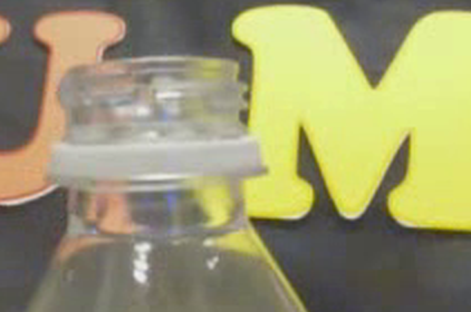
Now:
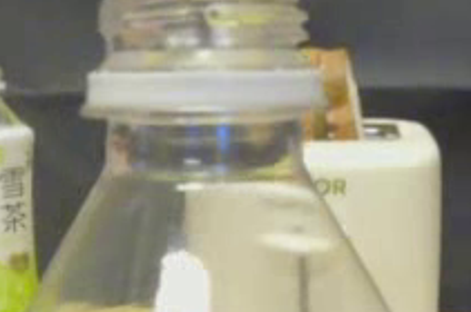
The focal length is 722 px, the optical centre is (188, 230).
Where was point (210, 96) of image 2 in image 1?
moved
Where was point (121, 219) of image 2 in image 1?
moved
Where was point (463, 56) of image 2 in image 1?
out of view
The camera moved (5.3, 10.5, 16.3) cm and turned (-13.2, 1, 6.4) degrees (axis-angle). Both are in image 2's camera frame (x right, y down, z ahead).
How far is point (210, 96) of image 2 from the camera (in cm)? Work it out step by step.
Same point in image 1: it moved, so can't triangulate
Depth by eye ≈ 10.1 cm
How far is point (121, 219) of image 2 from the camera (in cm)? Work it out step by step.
Same point in image 1: it moved, so can't triangulate
Depth by eye ≈ 10.7 cm
